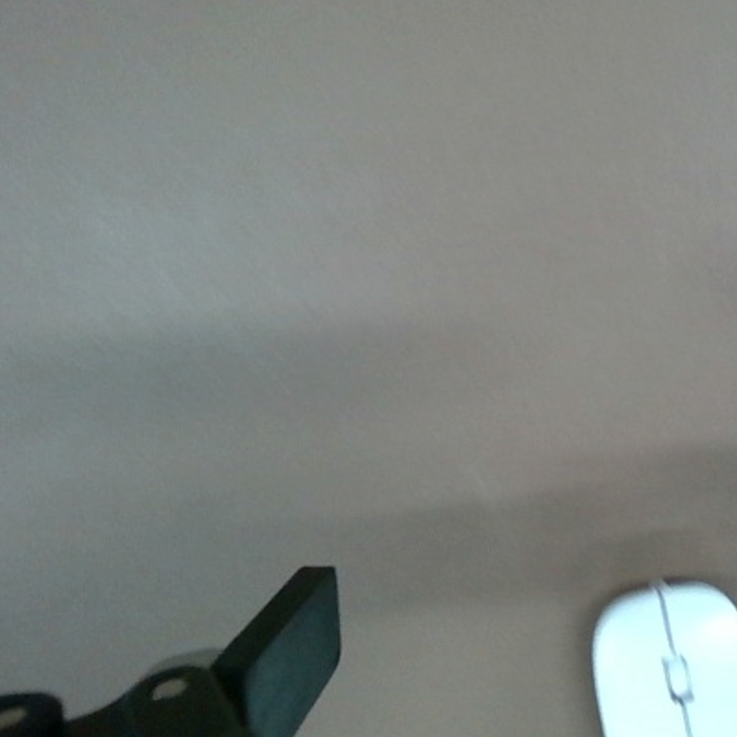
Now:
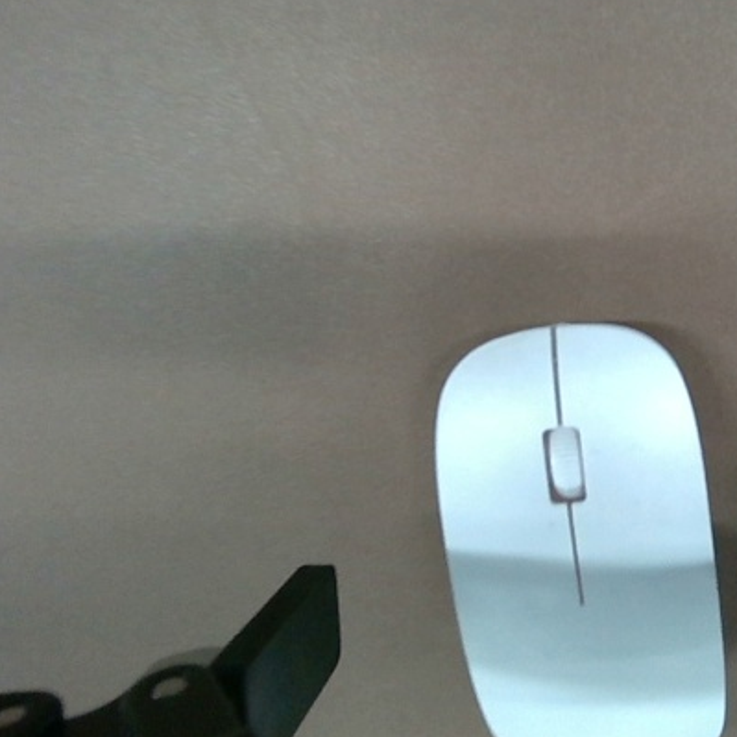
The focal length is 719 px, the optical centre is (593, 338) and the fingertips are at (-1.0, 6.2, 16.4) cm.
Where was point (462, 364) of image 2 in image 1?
[604, 614]
